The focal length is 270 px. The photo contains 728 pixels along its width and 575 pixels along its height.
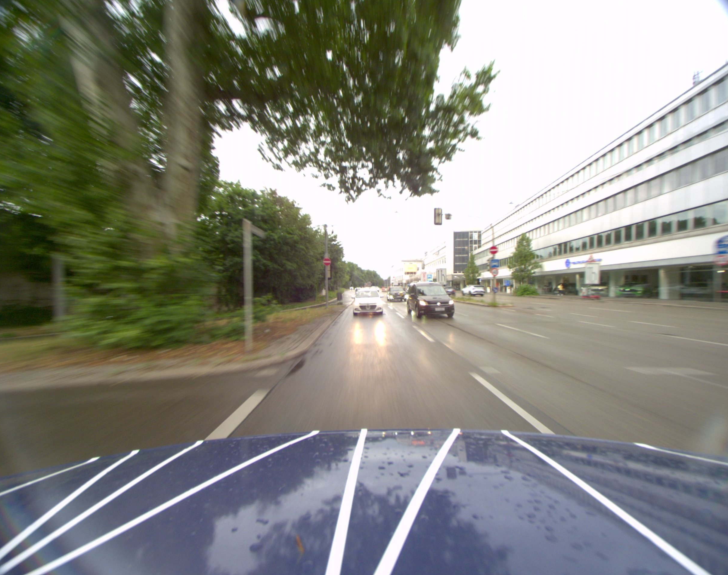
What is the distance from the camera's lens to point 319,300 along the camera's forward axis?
35.8 metres

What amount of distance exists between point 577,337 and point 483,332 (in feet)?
8.63

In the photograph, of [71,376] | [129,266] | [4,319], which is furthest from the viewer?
[4,319]

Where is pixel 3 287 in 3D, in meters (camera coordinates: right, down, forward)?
(-18.07, 0.00, 13.72)

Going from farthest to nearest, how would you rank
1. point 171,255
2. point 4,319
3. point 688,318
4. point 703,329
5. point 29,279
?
point 29,279 → point 4,319 → point 688,318 → point 703,329 → point 171,255

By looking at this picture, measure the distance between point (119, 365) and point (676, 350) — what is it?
498 inches

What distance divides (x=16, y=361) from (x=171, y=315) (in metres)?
3.44

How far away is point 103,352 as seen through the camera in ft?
20.7

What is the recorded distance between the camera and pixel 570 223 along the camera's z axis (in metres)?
35.6

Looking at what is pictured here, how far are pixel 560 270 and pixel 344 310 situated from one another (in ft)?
111

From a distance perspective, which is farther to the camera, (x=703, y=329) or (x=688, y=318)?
(x=688, y=318)

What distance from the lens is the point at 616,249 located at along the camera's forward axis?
27.4 meters

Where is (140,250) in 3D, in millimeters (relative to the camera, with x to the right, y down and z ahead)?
(-5575, -925, 6852)

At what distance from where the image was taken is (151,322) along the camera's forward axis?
642 centimetres

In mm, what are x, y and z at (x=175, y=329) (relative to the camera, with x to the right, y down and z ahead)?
(-4538, 1015, 6558)

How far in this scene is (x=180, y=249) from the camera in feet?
21.8

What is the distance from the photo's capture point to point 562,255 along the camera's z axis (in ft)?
121

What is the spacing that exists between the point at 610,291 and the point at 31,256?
175 feet

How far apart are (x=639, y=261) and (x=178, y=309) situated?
3480 cm

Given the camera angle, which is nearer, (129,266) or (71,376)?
(71,376)

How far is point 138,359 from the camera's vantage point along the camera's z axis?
6.22 m

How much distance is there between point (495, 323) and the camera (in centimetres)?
1158

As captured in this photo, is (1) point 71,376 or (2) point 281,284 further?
(2) point 281,284
